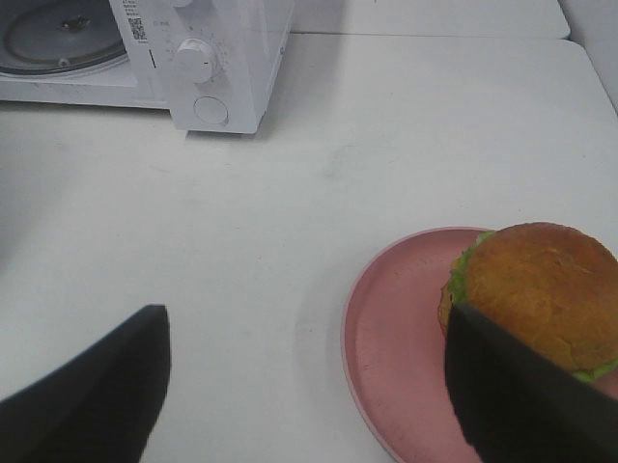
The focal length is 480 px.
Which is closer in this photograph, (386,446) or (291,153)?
(386,446)

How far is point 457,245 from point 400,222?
6.2cm

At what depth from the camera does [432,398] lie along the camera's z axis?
0.348 meters

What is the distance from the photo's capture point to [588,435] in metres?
0.067

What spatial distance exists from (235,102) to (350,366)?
0.948 ft

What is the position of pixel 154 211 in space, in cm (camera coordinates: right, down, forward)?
(-15.5, -0.1, 48.1)

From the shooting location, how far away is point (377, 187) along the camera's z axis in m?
0.492

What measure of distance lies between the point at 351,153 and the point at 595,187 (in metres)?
0.245

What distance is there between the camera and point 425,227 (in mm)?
456

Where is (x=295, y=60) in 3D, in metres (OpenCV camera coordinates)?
(-0.018, -0.206, 0.651)

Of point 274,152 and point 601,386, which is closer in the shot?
point 601,386

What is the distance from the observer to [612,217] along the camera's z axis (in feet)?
1.502

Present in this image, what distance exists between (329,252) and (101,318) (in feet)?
0.662

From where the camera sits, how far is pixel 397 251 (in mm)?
408

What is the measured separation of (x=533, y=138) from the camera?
535mm

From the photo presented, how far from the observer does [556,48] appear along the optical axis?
0.650 metres

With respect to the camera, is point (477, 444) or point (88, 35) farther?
point (88, 35)

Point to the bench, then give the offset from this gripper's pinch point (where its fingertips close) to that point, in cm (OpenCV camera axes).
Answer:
(290, 222), offset (-1.9, -2.2, 34.5)
